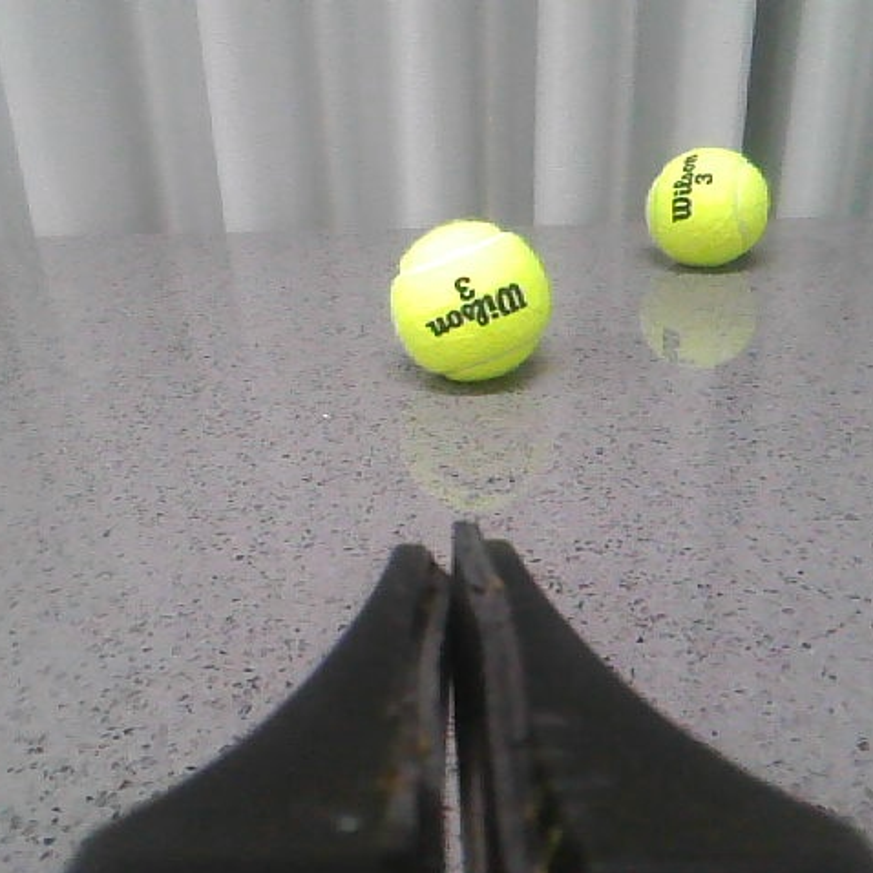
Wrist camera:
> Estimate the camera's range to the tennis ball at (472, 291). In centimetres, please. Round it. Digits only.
35
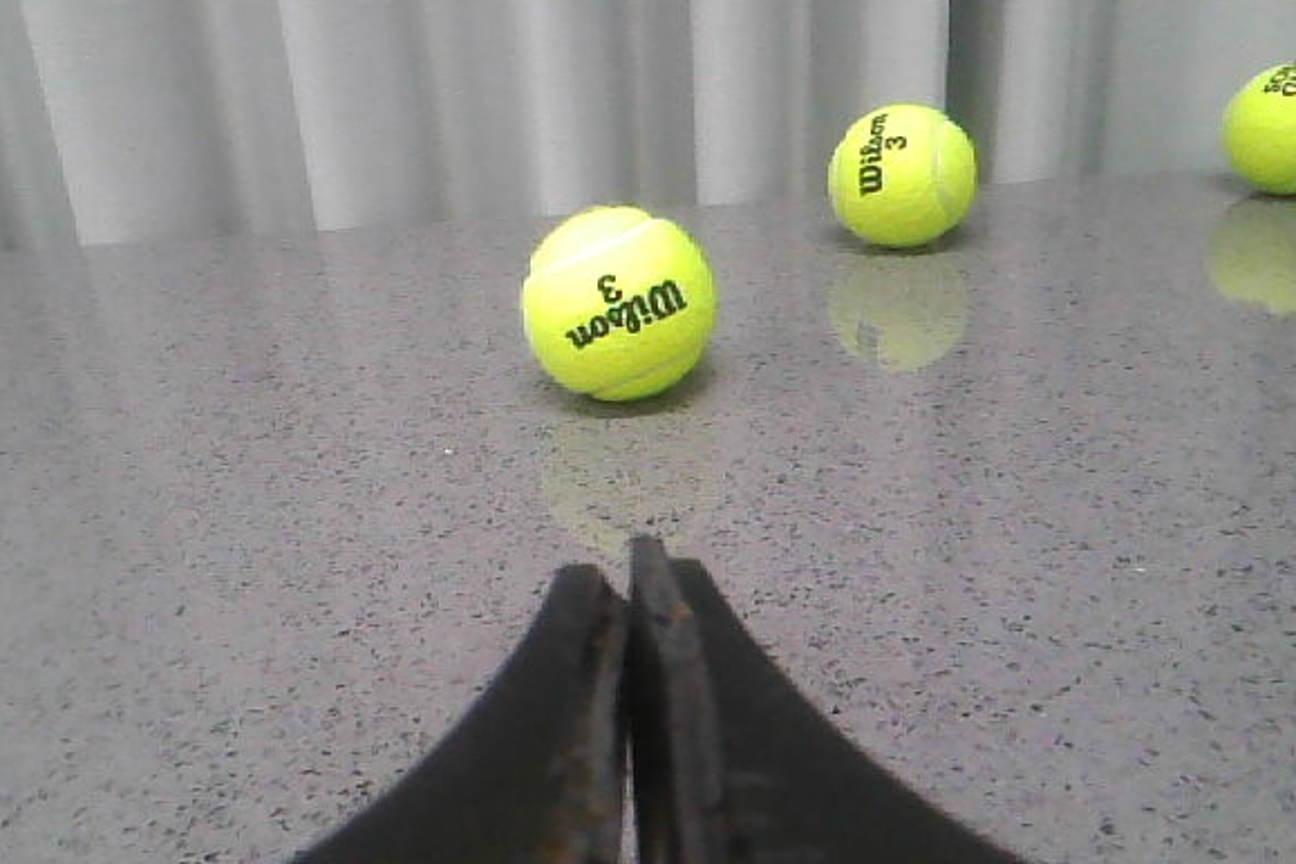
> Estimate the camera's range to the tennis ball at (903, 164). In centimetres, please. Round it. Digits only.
50
